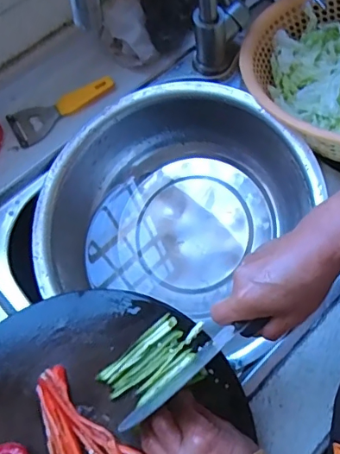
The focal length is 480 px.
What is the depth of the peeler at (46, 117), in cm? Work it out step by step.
Endpoints: (10, 127), (115, 85)
Actual size ≈ 15.5 cm
Size in pixels = √((115 - 10)² + (127 - 85)²) = 113 px
Distance from the camera = focal length · actual size / size in pixels = 480 · 15.5 / 113 = 65.8 cm
